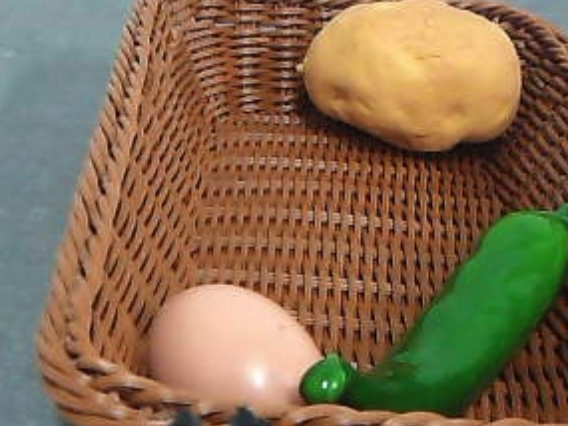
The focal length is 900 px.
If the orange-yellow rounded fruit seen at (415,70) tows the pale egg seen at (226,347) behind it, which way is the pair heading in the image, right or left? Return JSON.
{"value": "right"}
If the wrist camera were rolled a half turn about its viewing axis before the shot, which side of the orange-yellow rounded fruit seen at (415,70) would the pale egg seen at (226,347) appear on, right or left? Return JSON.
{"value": "right"}
